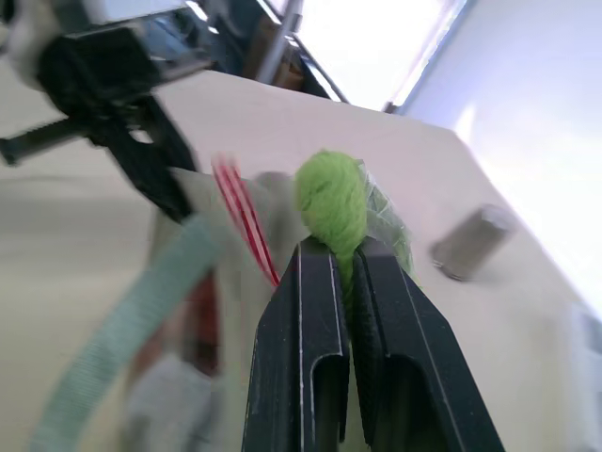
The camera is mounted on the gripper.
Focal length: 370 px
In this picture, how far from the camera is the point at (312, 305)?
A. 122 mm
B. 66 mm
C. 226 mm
B
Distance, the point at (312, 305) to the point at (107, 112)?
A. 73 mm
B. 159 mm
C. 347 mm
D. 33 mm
B
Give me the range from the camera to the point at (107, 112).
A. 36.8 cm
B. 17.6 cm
B
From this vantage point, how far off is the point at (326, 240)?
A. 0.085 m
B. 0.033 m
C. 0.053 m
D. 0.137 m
A
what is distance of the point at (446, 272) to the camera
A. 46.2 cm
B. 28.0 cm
A
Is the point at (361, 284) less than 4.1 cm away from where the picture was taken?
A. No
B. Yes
A
